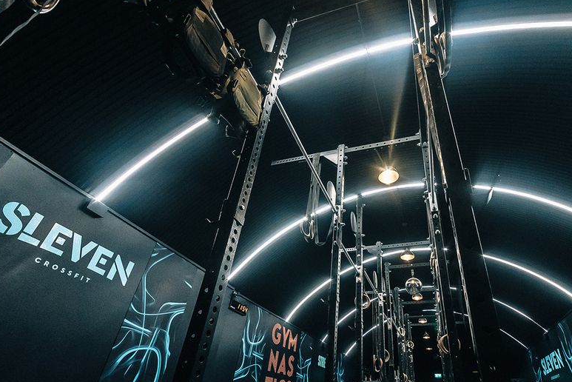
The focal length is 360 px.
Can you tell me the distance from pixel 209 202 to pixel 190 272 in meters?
2.17

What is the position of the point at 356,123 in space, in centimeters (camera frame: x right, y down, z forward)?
(168, -145, 783)

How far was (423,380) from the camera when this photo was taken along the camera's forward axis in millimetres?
27382

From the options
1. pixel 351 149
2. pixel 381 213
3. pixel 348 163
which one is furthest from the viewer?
pixel 381 213

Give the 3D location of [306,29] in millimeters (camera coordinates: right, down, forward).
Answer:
(475, -2693, 6316)

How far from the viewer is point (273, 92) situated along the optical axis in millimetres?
2987

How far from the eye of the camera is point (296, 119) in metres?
7.84

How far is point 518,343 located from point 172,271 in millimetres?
18171

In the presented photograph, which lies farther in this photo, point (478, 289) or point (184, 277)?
point (184, 277)

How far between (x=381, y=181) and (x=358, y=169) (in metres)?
0.88

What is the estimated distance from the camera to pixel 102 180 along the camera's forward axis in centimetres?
755

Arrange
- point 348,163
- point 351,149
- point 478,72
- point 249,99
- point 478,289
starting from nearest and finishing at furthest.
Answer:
point 478,289
point 249,99
point 478,72
point 351,149
point 348,163

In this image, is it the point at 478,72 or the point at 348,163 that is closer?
the point at 478,72

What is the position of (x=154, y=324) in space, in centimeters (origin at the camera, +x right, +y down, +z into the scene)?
(-291, 319, 873)

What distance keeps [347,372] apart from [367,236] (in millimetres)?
12759

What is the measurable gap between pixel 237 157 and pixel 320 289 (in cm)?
1263

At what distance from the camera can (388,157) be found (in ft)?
28.5

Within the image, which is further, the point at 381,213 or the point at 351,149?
the point at 381,213

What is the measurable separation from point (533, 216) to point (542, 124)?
11.8ft

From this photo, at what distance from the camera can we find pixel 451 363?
436 cm

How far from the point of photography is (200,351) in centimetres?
187

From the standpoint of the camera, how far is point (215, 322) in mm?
1959

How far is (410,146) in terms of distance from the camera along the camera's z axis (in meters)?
8.45
